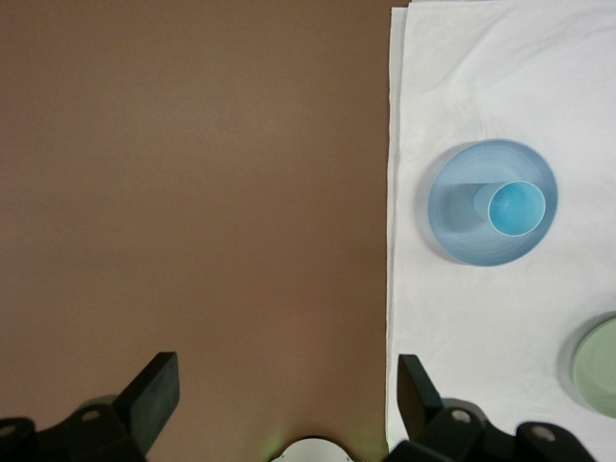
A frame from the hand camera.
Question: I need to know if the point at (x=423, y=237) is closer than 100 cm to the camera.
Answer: yes

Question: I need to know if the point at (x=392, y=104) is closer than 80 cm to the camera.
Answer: yes

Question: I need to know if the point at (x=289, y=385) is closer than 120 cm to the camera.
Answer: yes

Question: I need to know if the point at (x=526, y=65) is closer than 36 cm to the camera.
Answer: no

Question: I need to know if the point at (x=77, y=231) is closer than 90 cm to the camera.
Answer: yes

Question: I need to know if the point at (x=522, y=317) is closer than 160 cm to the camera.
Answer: yes

